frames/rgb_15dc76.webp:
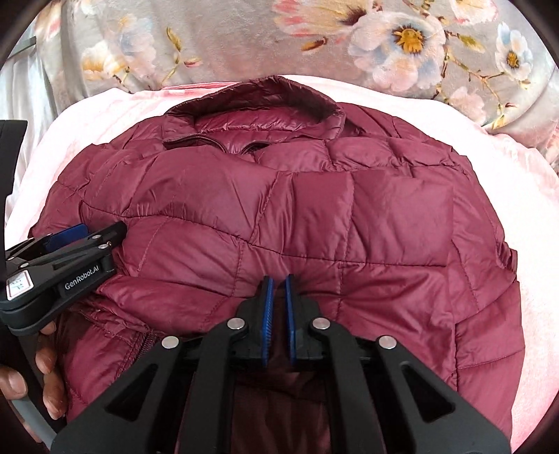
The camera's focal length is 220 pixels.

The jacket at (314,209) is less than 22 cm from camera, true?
Yes.
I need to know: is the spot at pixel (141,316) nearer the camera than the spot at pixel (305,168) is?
Yes.
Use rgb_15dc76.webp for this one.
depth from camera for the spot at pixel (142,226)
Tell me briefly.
Approximately 13.6 cm.
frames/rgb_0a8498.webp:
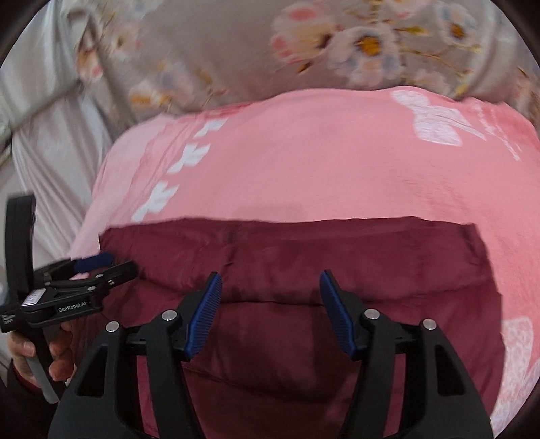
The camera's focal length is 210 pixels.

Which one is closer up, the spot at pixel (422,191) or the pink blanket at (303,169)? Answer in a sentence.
The spot at pixel (422,191) is closest.
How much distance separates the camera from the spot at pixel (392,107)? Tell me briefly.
Close to 38.4 cm.
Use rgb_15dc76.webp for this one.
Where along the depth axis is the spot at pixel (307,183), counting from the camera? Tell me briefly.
13.2 cm from the camera.
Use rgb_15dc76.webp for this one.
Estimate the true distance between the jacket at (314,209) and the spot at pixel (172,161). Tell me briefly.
Roughly 12.2 cm.
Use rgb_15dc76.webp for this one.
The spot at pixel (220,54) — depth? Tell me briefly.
Depth: 32.3 cm.
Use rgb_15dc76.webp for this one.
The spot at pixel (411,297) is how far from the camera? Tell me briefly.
Around 9.2 cm.
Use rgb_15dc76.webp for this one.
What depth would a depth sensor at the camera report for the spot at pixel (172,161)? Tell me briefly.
Approximately 15.7 cm.
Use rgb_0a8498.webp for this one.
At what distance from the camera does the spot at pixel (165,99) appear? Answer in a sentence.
It's 57.4 cm away.
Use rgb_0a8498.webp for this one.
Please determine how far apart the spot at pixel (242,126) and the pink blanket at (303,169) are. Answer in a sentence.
The distance is about 26.3 cm.
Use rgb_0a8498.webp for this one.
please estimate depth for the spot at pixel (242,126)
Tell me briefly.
Close to 49.6 cm.
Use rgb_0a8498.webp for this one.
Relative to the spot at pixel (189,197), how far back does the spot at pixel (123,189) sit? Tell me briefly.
By about 10.1 cm.
